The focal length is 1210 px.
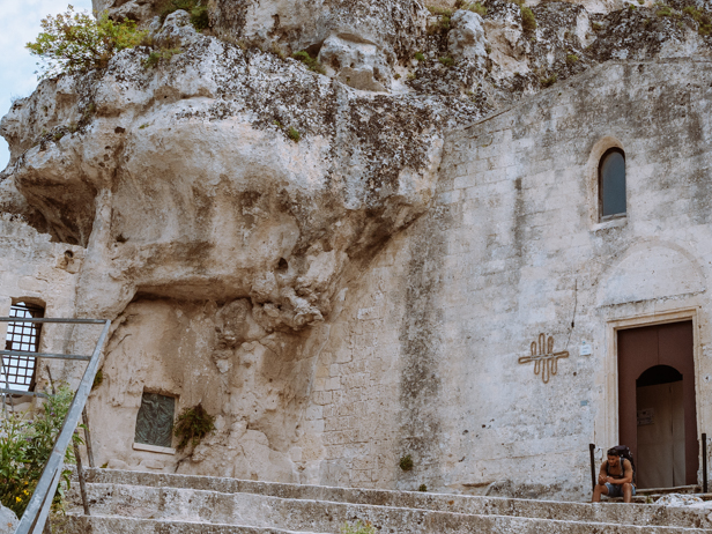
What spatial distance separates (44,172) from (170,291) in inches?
86.0

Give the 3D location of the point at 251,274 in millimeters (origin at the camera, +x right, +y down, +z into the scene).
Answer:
(-1282, 79, 15336)

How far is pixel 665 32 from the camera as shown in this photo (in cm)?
1901

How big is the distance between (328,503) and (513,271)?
24.0 feet

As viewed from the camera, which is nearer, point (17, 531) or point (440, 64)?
point (17, 531)

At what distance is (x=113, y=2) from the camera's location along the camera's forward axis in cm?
1999

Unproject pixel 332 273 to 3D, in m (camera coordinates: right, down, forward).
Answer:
(-0.28, 0.07, 15.52)

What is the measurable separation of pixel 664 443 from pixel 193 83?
7.33 metres

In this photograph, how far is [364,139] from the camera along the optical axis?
1539cm

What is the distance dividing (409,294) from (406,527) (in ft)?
25.7

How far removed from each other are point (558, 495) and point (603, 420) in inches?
38.6

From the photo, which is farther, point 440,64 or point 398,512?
point 440,64

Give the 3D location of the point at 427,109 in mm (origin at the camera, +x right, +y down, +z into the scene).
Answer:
(957, -2124, 16098)

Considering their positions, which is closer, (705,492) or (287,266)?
(705,492)

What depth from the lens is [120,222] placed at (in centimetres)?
1549

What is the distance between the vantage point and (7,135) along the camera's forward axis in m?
18.1

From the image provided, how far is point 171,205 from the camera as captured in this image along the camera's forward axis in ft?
49.8

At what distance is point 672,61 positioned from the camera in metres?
14.3

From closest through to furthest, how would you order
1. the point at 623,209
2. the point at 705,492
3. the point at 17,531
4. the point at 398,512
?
the point at 17,531, the point at 398,512, the point at 705,492, the point at 623,209

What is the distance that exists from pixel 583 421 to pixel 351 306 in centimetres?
370

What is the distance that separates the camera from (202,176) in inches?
581

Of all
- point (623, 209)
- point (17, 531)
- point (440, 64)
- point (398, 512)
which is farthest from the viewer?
point (440, 64)

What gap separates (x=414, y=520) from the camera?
7887 millimetres
